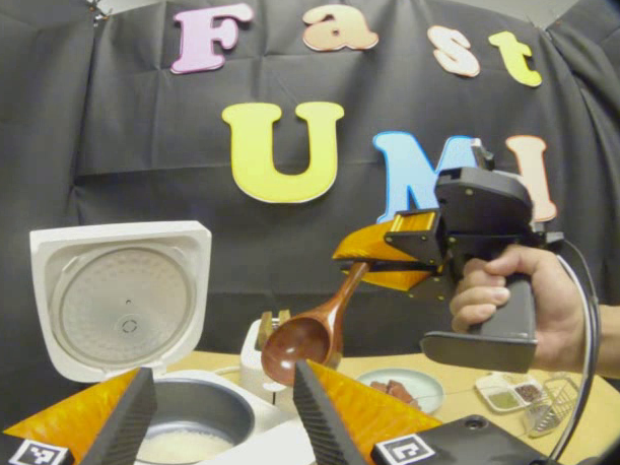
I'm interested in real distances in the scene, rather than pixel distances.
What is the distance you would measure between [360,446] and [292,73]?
1.050m

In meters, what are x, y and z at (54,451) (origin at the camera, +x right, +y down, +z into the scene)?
(-0.062, 0.071, 0.046)

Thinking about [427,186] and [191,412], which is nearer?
[191,412]

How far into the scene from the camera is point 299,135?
923 millimetres

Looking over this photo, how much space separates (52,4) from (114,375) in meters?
1.346

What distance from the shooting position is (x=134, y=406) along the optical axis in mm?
94

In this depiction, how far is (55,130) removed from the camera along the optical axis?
2.422 feet

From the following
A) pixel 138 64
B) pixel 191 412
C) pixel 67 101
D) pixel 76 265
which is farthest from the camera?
pixel 138 64

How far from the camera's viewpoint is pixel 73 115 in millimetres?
813

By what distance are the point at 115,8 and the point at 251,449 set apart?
1.756 m

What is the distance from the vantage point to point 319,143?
3.004ft

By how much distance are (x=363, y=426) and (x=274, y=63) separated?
1.070m

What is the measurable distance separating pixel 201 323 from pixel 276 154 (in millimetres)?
611

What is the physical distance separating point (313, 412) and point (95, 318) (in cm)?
37.0

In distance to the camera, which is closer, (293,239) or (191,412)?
(191,412)

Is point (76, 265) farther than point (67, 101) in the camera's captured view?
No

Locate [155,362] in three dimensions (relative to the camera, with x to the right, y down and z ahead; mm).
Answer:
(-238, 249, 443)

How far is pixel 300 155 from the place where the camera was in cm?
92.7

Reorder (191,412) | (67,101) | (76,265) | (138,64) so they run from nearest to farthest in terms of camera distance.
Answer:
(76,265) < (191,412) < (67,101) < (138,64)

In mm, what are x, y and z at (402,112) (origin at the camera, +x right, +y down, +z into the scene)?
(308, -407, 911)

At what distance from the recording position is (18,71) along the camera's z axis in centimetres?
54.0

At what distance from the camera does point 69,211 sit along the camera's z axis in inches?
32.60

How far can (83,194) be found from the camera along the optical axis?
868 millimetres
